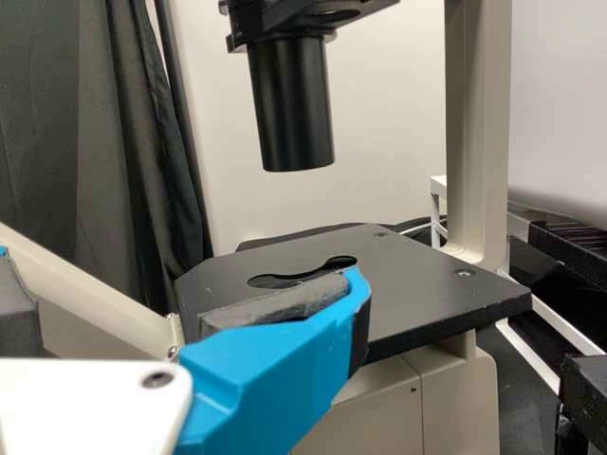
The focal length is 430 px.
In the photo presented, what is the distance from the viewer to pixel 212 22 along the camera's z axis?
1049mm
